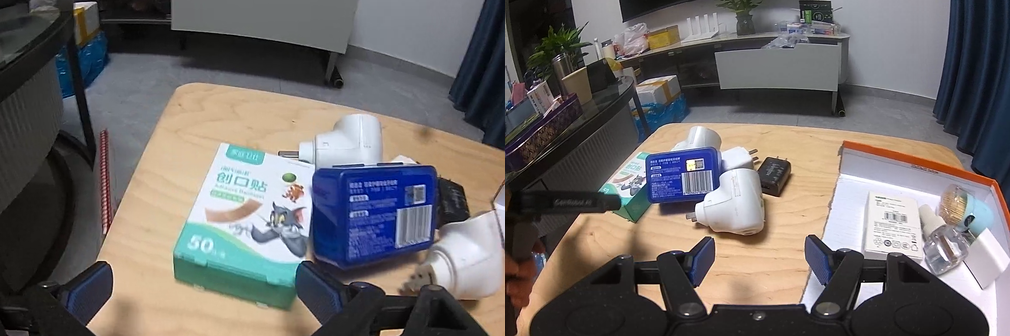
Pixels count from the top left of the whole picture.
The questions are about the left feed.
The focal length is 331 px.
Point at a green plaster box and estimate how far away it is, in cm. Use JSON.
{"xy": [242, 229], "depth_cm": 17.6}
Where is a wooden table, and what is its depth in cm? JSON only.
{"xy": [207, 119], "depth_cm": 30.4}
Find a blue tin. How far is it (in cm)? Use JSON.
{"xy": [373, 214], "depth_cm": 17.1}
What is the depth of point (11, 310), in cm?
8.5
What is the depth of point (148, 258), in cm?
19.7
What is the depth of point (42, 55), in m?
0.316
